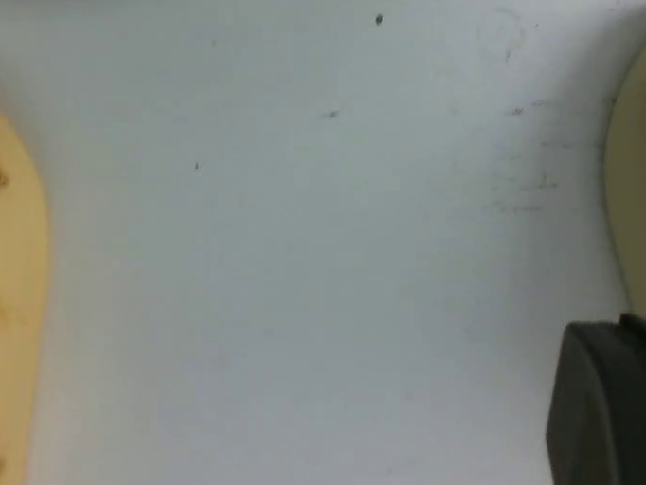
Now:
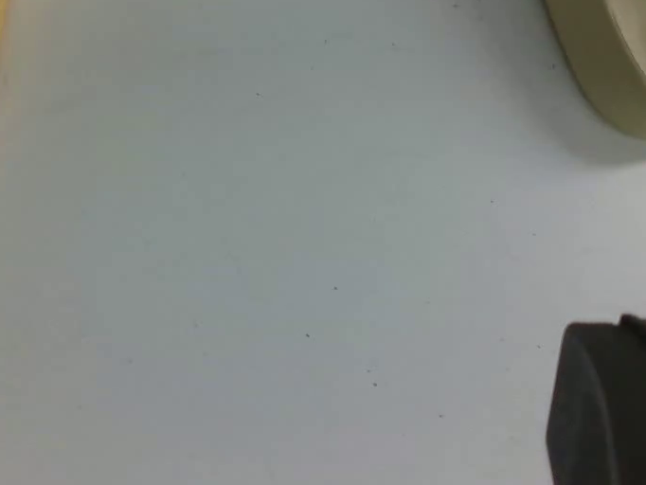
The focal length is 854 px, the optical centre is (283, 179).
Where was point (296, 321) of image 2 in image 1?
out of view
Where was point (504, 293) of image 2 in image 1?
out of view
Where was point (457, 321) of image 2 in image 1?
out of view
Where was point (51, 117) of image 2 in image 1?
out of view
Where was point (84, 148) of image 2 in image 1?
out of view
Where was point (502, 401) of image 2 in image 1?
out of view
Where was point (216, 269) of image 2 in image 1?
out of view
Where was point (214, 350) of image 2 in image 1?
out of view
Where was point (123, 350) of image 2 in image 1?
out of view
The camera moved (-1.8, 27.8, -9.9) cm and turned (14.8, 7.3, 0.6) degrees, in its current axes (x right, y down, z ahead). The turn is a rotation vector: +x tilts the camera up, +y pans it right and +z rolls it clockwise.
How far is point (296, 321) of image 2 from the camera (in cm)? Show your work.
Same point in image 1: out of view, so can't triangulate
Depth by eye ≈ 37.4 cm
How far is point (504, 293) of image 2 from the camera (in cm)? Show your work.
Same point in image 1: out of view, so can't triangulate
Depth by eye ≈ 39.3 cm
